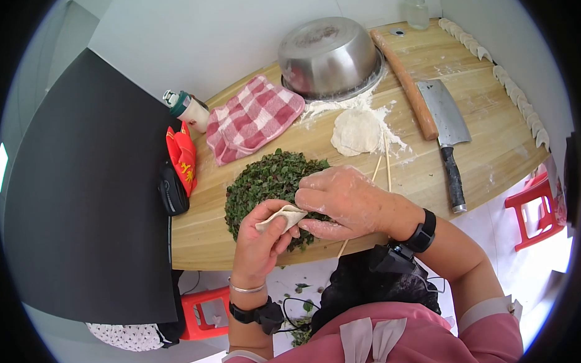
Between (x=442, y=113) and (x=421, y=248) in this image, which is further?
(x=442, y=113)

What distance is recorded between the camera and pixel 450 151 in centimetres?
24.5

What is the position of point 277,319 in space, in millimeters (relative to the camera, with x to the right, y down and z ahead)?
(-18, 209, 234)

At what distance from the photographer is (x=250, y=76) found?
0.589 metres

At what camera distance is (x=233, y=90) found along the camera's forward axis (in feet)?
2.005

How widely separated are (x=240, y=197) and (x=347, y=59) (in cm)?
39.0

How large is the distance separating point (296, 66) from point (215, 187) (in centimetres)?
36.5

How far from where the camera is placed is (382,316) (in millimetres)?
275

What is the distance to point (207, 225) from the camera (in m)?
0.450

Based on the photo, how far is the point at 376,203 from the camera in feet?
0.702

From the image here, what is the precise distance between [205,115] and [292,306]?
1.104 meters

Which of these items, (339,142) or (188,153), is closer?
(339,142)

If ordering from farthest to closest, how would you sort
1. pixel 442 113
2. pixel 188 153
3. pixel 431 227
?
1. pixel 188 153
2. pixel 442 113
3. pixel 431 227

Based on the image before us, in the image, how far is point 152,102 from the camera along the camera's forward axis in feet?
1.698

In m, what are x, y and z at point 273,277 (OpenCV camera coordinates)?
(-0.105, 0.596, 1.083)

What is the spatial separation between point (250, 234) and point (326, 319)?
0.343m

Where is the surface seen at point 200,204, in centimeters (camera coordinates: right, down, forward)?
(-24.9, 6.4, 48.8)

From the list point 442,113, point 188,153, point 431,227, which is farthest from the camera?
point 188,153

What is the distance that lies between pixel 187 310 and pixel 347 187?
1.065 metres

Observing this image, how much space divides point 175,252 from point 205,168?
0.278m

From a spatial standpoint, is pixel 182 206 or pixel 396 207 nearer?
pixel 396 207

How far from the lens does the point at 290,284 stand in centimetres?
101.5

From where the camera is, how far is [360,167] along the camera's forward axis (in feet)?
1.084
